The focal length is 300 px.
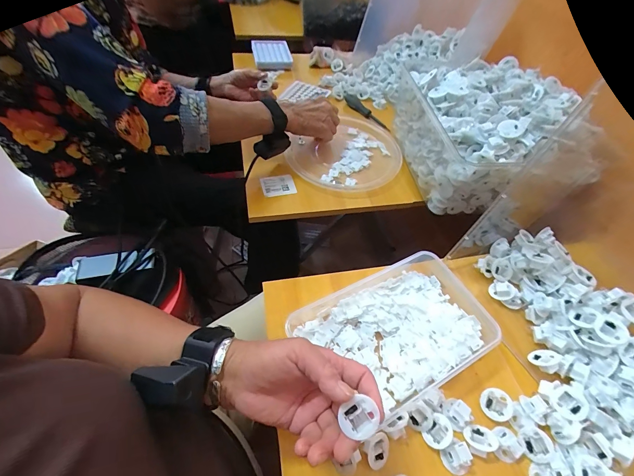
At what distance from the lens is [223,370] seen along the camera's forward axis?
26.1 centimetres

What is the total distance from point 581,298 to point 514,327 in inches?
3.57

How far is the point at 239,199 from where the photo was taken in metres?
0.630

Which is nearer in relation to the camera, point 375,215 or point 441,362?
point 441,362

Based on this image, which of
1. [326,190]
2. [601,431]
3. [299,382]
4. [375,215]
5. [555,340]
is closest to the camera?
[299,382]

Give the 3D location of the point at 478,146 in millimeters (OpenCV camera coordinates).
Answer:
(249, -142, 461)

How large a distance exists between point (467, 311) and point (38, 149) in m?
0.715

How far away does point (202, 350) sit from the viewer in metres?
0.271

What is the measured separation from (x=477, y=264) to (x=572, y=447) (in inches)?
9.19

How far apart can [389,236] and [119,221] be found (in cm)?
72.0

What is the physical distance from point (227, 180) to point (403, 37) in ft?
2.039

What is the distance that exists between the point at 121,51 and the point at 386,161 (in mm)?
458

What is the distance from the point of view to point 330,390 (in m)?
0.235

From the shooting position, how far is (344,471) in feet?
0.968

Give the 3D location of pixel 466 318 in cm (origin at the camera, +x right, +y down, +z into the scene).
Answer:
(19.4, 10.5, 38.8)

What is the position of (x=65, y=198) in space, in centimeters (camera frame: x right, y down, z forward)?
(-46.1, -7.3, 54.7)

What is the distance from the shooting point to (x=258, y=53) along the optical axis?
3.071 ft

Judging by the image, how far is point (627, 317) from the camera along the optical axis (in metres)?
0.377

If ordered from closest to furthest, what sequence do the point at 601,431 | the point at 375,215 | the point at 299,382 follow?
the point at 299,382
the point at 601,431
the point at 375,215

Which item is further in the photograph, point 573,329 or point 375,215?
point 375,215

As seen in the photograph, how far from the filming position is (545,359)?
1.222ft

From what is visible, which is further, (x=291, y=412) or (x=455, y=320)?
(x=455, y=320)

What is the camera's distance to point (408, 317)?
394 millimetres
